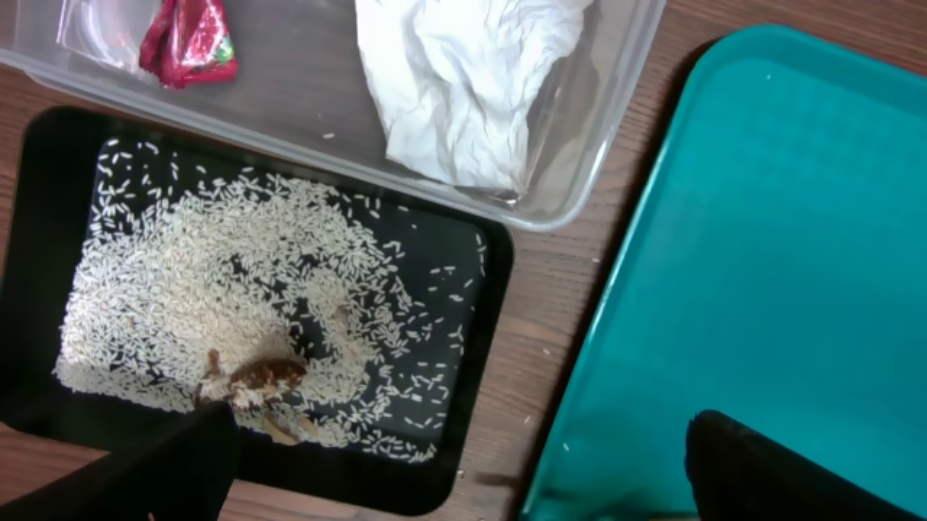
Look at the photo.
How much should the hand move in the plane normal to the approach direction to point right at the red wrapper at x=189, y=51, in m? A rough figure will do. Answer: Left by 0.15 m and up by 0.06 m.
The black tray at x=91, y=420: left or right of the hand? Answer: Left.
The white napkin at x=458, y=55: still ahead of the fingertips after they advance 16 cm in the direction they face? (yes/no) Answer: Yes.
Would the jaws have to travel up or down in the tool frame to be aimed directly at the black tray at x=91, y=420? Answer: Down.
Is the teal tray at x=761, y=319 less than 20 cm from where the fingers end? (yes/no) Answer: No.
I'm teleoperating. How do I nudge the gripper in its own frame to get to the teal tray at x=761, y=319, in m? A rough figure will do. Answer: Right by 0.20 m, down by 0.10 m and forward by 0.19 m.
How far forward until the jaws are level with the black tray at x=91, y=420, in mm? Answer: 156 mm.
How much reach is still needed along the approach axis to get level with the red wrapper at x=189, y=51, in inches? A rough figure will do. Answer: 8 in.
